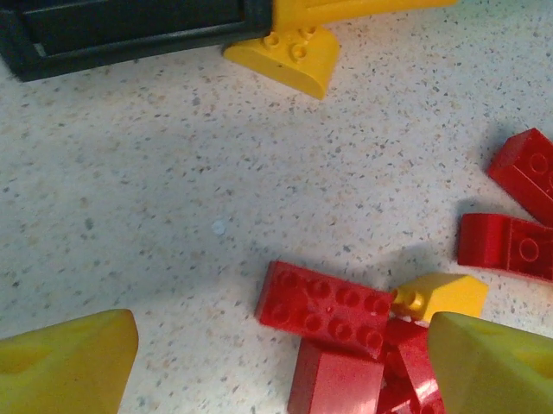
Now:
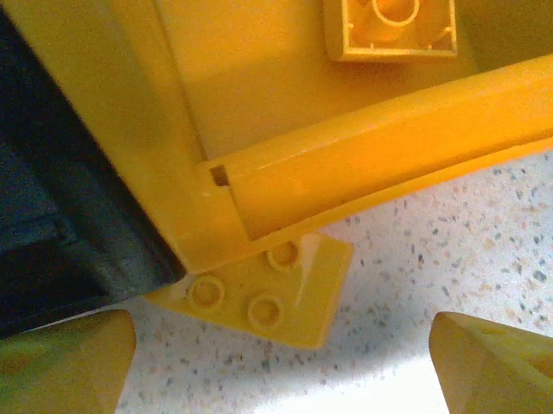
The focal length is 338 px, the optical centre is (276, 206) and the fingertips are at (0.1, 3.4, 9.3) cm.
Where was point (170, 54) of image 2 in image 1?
out of view
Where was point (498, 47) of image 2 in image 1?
out of view
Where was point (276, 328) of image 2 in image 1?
[303, 59]
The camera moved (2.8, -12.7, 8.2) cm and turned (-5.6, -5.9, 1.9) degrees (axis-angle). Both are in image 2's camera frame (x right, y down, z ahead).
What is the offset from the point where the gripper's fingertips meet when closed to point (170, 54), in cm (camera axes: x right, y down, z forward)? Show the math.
In image 1: out of view, so can't triangulate
Depth by eye: about 10.0 cm
Right of the camera = (x - centre x) * depth / focal length = (170 - 276) * 10.0 / 338 = -3.1 cm
Down from the camera = (y - centre y) * depth / focal length = (54 - 206) * 10.0 / 338 = -4.5 cm
From the fingertips = (right, down, depth) - fingertips = (-3.1, -4.5, 10.0) - (0.1, 3.4, 9.3) = (-3.2, -7.9, 0.7) cm
Between the fingers? no
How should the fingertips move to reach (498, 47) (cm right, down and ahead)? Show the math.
In image 1: out of view, so can't triangulate
Depth by eye: about 10.5 cm
Right of the camera = (x - centre x) * depth / focal length = (498 - 276) * 10.5 / 338 = 6.9 cm
Down from the camera = (y - centre y) * depth / focal length = (47 - 206) * 10.5 / 338 = -4.9 cm
From the fingertips = (right, down, depth) - fingertips = (6.9, -4.9, 10.5) - (0.1, 3.4, 9.3) = (6.8, -8.3, 1.2) cm
Between the fingers? no
